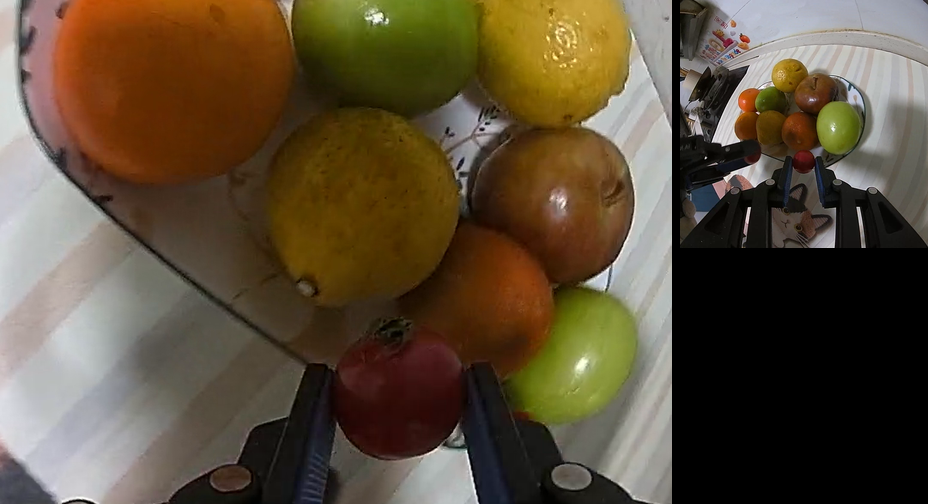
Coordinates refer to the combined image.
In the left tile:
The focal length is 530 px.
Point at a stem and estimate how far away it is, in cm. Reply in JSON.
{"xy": [396, 330], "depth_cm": 11.5}
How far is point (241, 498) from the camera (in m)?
0.07
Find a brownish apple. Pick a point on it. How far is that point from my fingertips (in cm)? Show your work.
Where the fingertips would meet: at (394, 377), depth ~ 13.1 cm
Brownish apple: at (553, 207), depth ~ 18.4 cm
Forward = object depth - fingertip depth = 18.4 - 13.1 = 5.3 cm
Right of the fingertips ~ 5.7 cm
Down from the fingertips ~ -4.6 cm
Straight-line distance = sqrt(forward**2 + right**2 + down**2) = sqrt(5.3**2 + 5.7**2 + (-4.6)**2) = 9.0 cm
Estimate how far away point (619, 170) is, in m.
0.19
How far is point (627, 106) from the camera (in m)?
0.31
